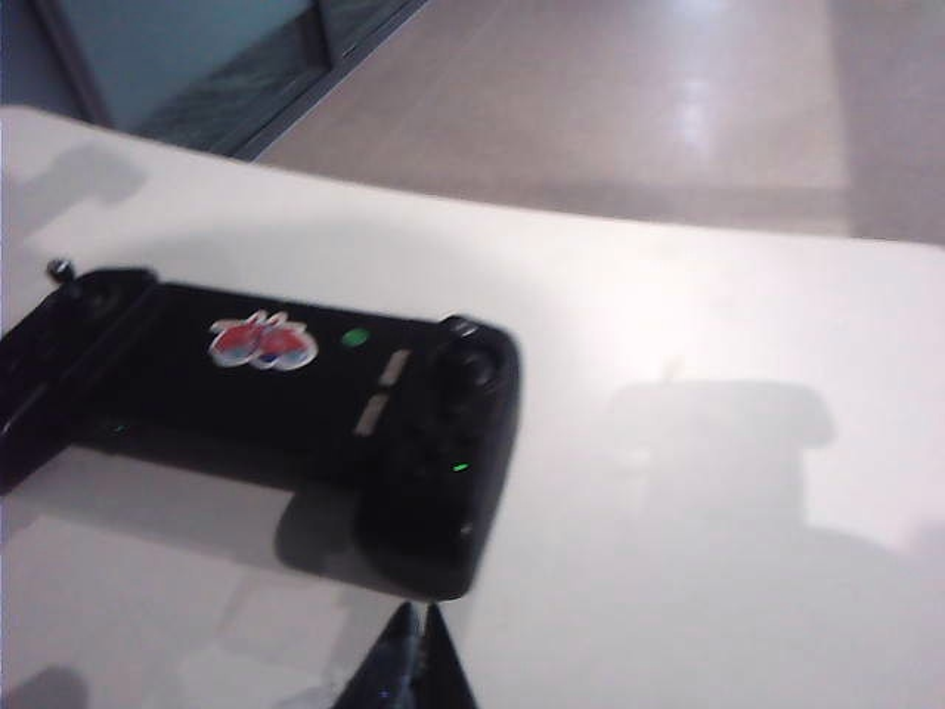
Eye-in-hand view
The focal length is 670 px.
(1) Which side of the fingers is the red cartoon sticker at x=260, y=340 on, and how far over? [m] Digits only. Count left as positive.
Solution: 0.086
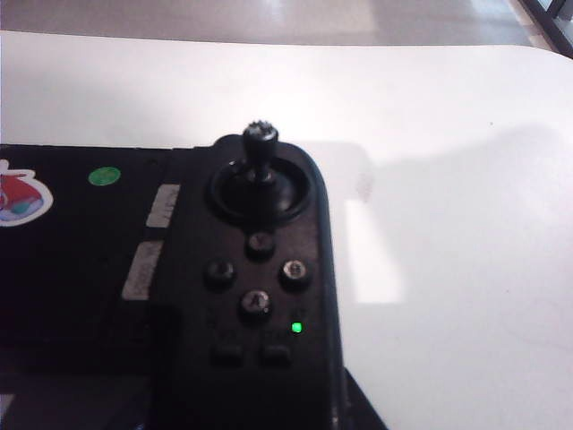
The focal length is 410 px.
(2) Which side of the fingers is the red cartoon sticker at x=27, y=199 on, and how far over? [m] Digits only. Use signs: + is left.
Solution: 0.070
